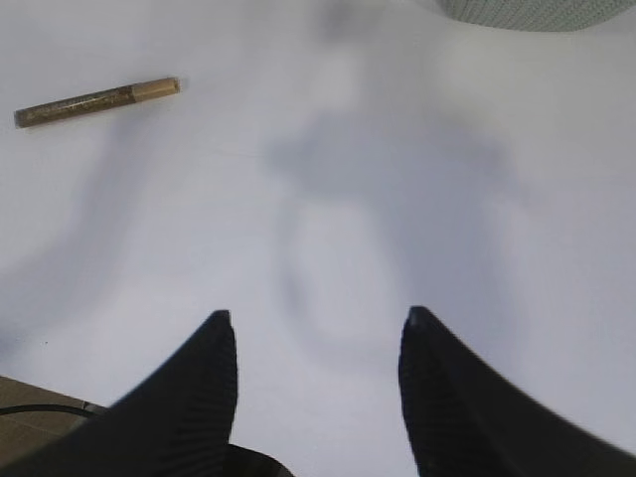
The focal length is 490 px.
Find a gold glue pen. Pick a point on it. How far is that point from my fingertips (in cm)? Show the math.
Where the fingertips would meet: at (315, 322), depth ≈ 12.1 cm
Gold glue pen: at (97, 102), depth ≈ 37.3 cm
Ahead = object depth − fingertip depth = 37.3 − 12.1 = 25.2 cm
Right of the fingertips ≈ -16.7 cm
Down from the fingertips ≈ -11.4 cm
Total distance = √(ahead² + right² + down²) = √(25.2² + (-16.7)² + (-11.4)²) = 32.3 cm
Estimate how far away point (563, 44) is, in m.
0.36
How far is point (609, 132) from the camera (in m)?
0.35
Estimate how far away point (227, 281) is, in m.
0.37
